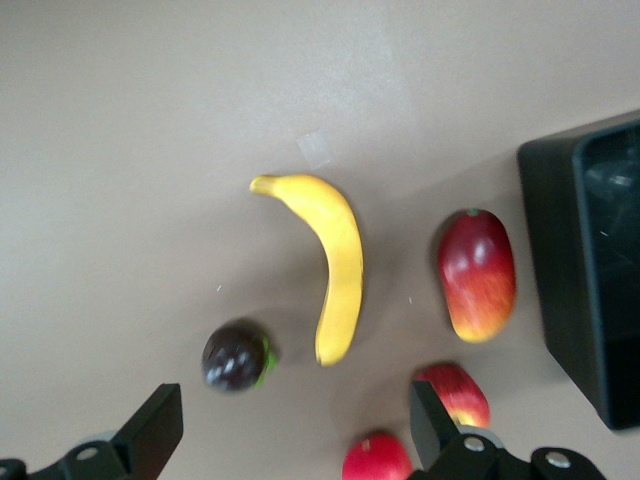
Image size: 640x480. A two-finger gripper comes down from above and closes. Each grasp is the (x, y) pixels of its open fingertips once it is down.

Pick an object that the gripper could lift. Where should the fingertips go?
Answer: [[315, 263], [373, 243]]

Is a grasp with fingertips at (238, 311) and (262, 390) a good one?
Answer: Yes

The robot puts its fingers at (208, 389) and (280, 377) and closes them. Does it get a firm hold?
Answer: No

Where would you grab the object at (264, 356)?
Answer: [[196, 338], [280, 368]]

